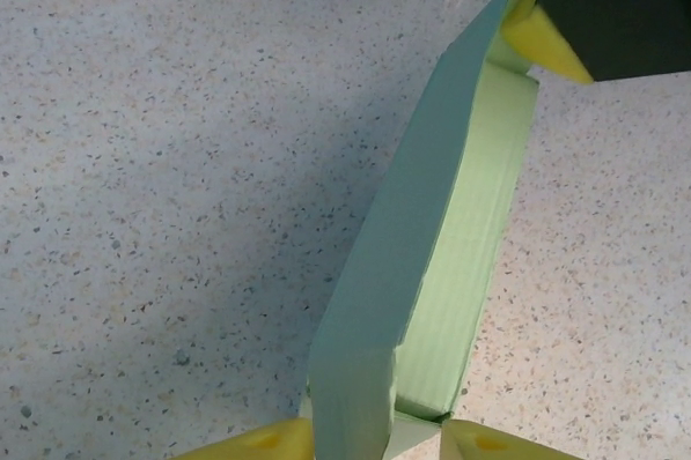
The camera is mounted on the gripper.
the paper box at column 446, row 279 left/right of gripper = right
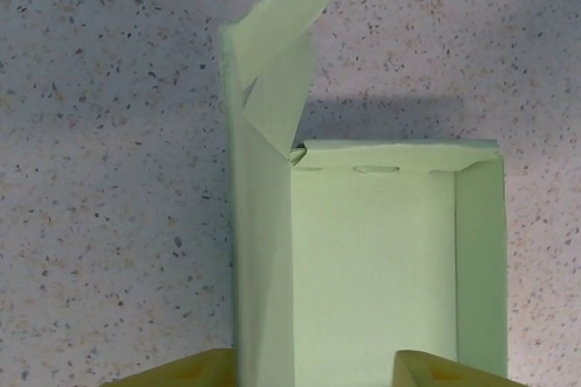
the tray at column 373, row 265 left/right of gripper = right
